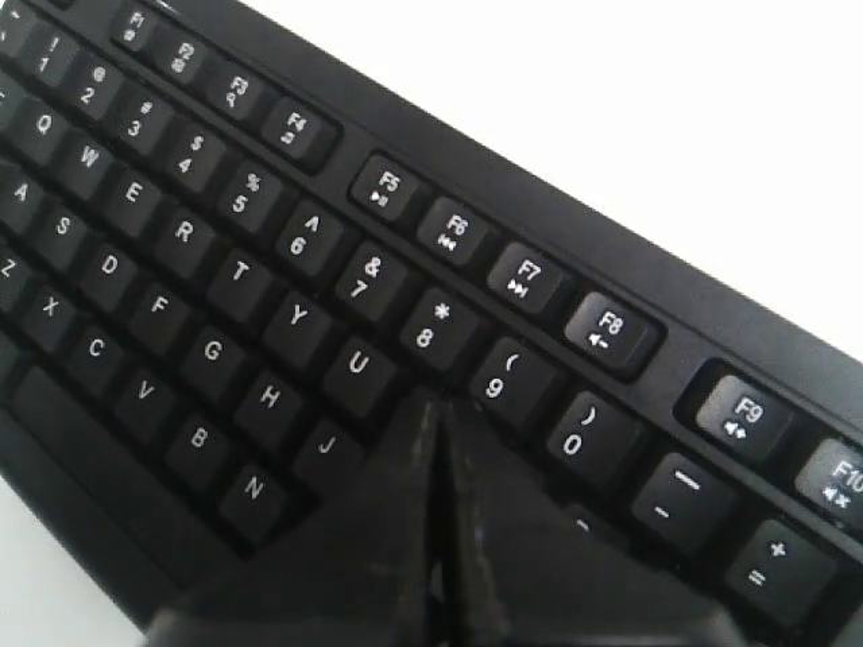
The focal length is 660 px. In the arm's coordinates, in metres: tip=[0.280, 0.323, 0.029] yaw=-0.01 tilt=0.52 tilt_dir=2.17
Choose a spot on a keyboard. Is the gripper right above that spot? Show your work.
Keyboard: at (162, 243)
Spot straight below the gripper: (465, 464)
Offset right in the picture: about -0.080 m
Offset up in the picture: about 0.048 m
Picture right, in the arm's axes = (cos(yaw), sin(yaw)) = (cos(-0.01), sin(-0.01)) = (1.000, -0.010)
Picture up, in the arm's axes = (-sin(yaw), cos(yaw)) = (0.010, 1.000)
Move = offset right * picture right + offset up * picture up = -0.080 * (1.000, -0.010) + 0.048 * (0.010, 1.000) = (-0.080, 0.049) m
New position = tip + move = (0.280, 0.323) + (-0.080, 0.049) = (0.200, 0.372) m
Distance to move = sqrt((-0.080)^2 + 0.049^2) = 0.094 m
Lined up (within 0.02 m)? 0.094 >= 0.02, so no
